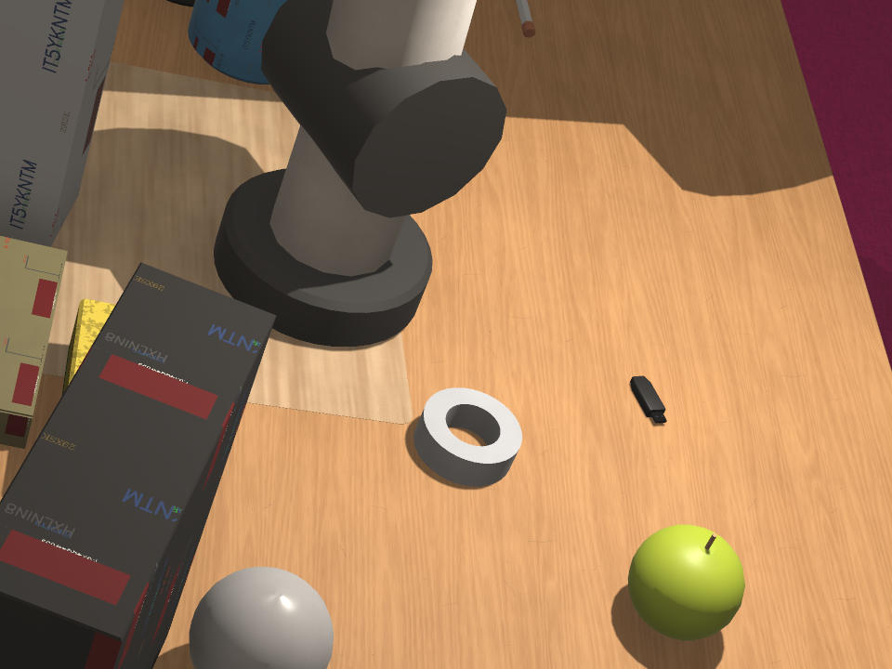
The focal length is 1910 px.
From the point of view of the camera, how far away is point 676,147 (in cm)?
136.6

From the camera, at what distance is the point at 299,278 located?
1077 mm

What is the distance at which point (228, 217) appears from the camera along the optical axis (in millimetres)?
1100

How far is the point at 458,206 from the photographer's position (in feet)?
4.05

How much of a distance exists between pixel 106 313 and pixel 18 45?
0.480 feet

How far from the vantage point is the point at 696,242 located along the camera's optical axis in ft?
4.22

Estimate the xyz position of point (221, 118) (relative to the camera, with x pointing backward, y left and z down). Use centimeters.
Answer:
(-122.4, 14.4, -13.8)

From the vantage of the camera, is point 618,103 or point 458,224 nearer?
point 458,224

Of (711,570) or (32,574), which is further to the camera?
(711,570)

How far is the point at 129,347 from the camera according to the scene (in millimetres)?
735

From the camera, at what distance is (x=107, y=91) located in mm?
1207

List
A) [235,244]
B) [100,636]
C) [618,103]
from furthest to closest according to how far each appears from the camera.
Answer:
[618,103], [235,244], [100,636]

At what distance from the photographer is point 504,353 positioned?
114.0cm

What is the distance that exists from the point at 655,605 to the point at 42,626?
1.390ft

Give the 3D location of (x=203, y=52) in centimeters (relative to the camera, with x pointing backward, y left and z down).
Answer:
(-125.3, 15.9, -18.5)

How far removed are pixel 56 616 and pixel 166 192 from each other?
55.0 centimetres

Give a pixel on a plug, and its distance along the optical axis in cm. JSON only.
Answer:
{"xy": [648, 399], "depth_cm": 113.9}

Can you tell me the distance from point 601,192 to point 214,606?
527 millimetres
